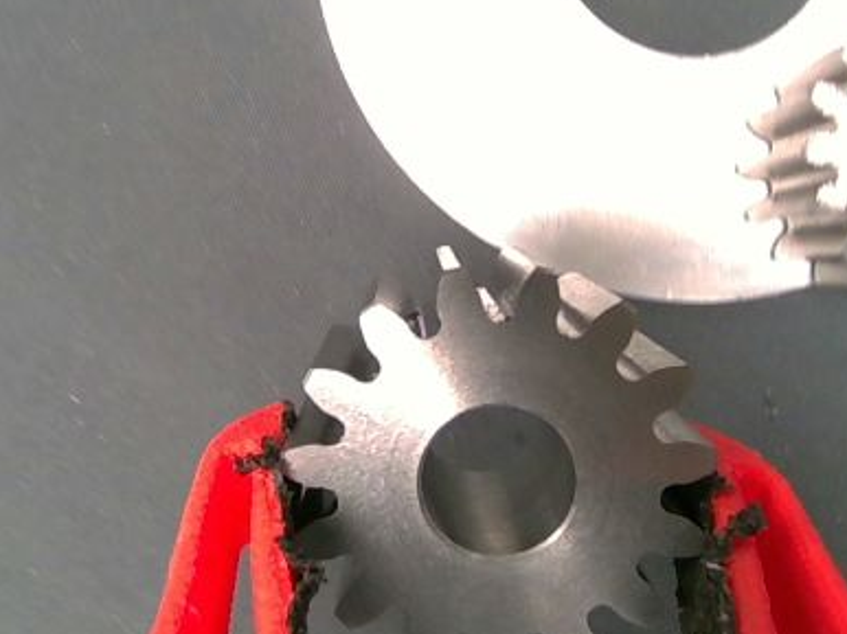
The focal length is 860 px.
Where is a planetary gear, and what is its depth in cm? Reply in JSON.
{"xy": [556, 424], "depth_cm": 8.0}
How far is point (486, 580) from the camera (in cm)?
8.0
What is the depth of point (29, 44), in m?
0.161
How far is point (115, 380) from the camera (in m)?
0.158
